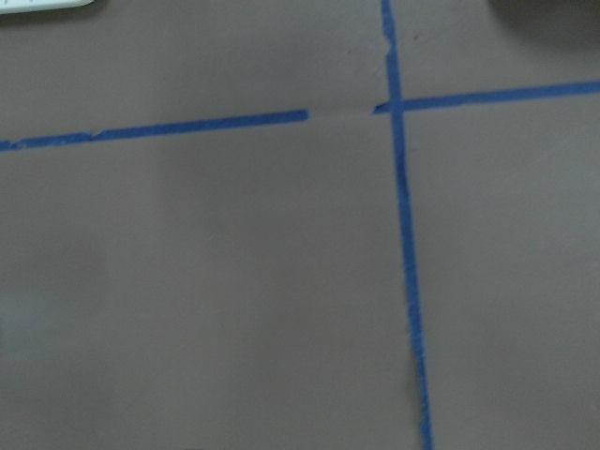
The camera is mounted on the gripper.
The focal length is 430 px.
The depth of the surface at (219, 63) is 14.7 inches.
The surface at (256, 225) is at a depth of 14.1 inches.
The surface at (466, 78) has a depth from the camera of 13.6 inches.
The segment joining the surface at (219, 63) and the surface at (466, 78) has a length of 8.1 inches.
